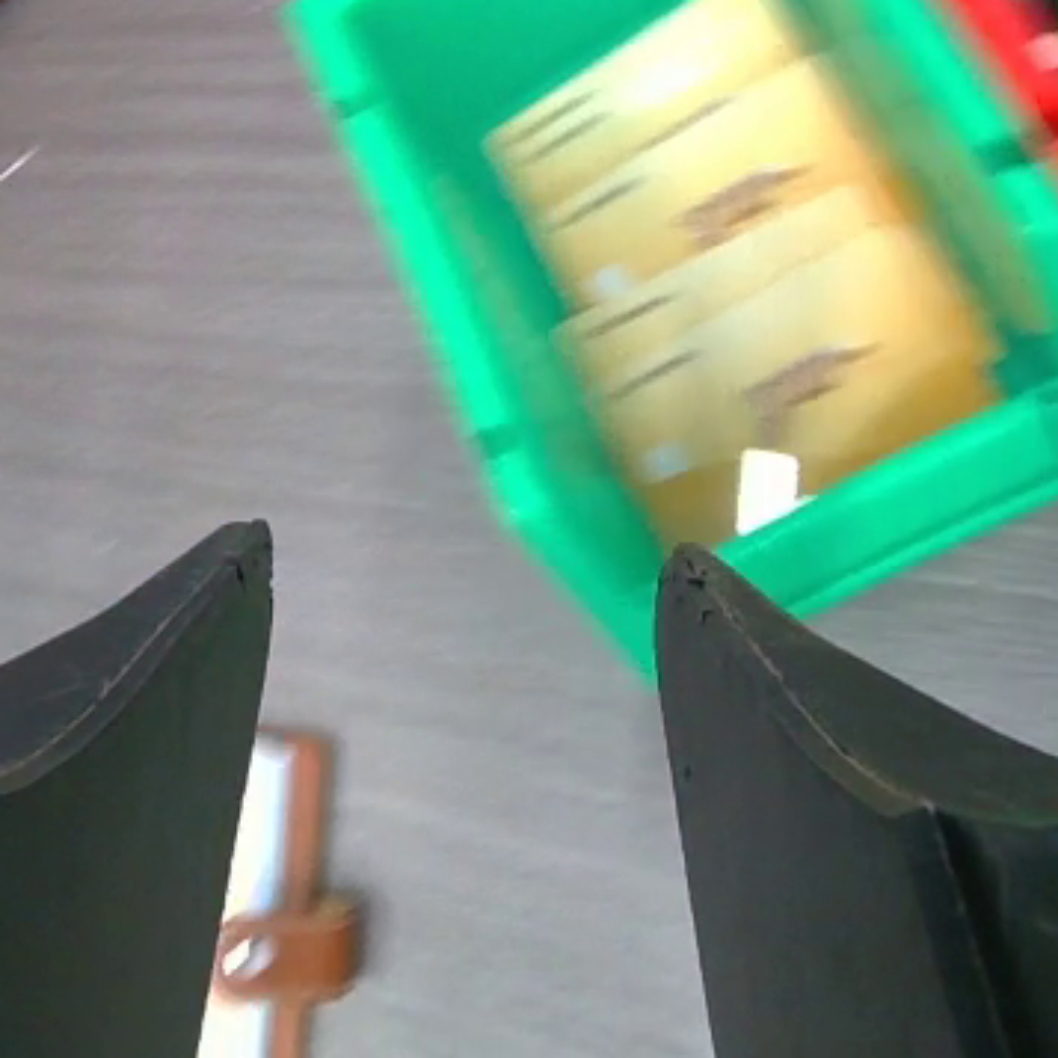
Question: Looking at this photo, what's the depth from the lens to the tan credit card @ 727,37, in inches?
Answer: That's 12.2 inches.

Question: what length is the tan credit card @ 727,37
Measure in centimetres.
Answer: It comes to about 8.8 centimetres.

